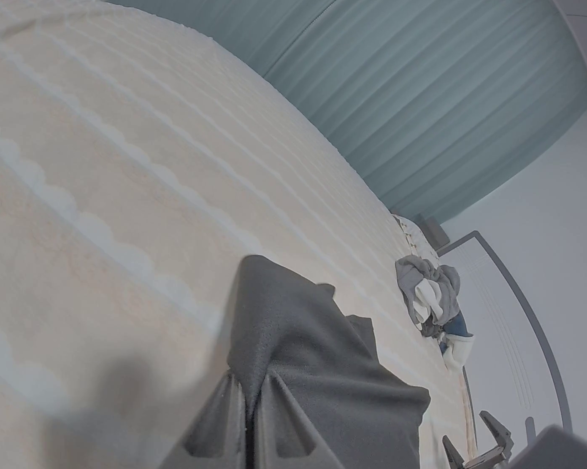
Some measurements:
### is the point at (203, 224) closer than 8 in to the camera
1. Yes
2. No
1.

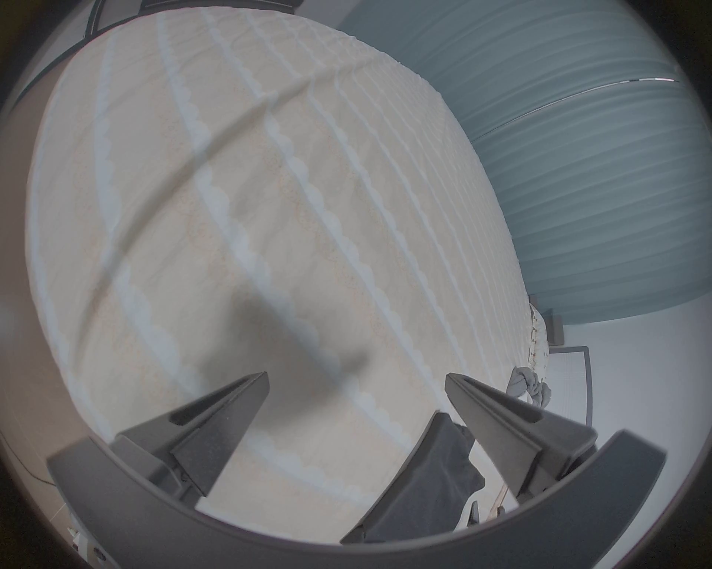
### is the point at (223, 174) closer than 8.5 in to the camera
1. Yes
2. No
1.

